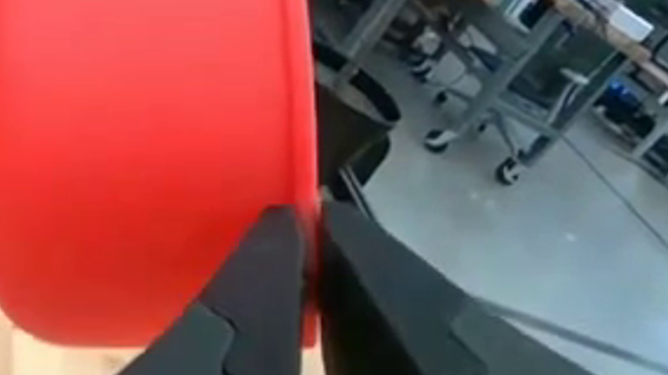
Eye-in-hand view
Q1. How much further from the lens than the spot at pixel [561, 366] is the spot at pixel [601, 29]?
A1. 3.616 meters more distance.

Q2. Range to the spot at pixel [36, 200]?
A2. Maybe 0.105 meters.

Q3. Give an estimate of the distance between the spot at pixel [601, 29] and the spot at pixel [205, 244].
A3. About 3.860 meters.

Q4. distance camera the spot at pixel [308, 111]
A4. Somewhere near 0.106 meters.

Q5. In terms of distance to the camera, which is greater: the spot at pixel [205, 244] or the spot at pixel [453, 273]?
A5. The more distant is the spot at pixel [453, 273].

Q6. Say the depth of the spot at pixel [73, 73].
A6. About 0.104 meters.

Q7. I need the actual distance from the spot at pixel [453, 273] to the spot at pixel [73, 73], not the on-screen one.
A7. My estimate is 2.801 meters.

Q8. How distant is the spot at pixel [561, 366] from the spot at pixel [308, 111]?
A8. About 0.051 meters, straight-line.

